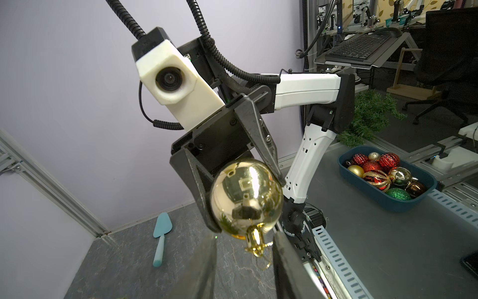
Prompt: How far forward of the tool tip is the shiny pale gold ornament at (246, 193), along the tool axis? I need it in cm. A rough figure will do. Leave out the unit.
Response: 2

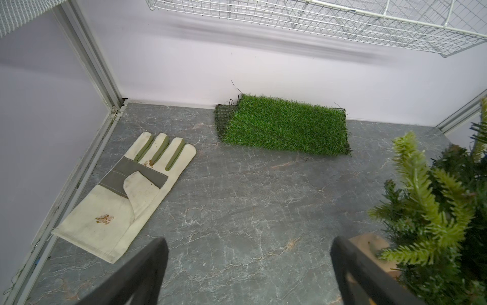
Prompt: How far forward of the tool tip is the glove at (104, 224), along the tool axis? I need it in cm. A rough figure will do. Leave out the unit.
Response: 16

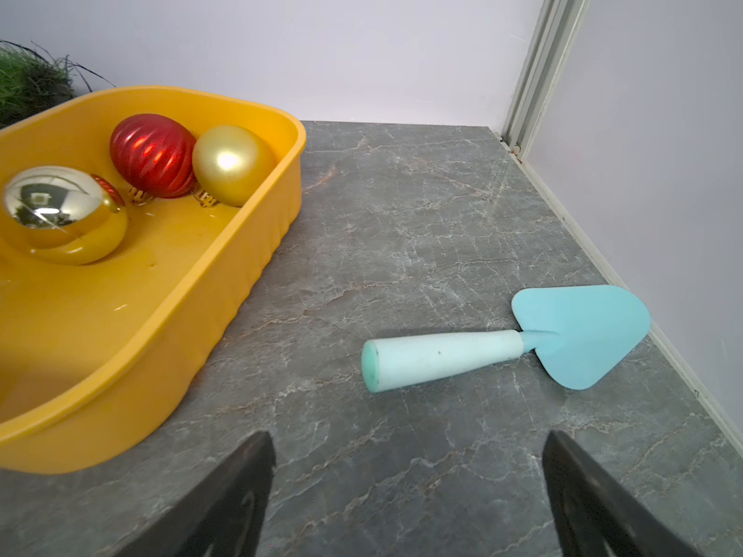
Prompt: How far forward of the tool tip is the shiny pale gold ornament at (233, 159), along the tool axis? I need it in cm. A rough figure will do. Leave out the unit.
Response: 18

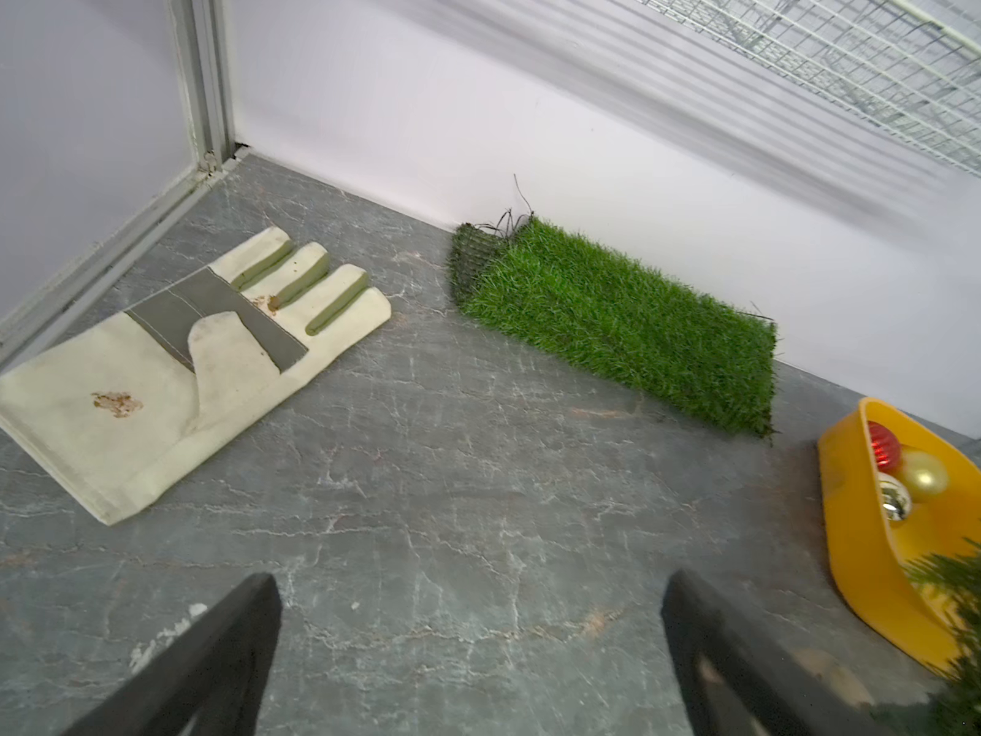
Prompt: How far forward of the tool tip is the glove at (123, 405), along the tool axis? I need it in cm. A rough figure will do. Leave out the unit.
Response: 17

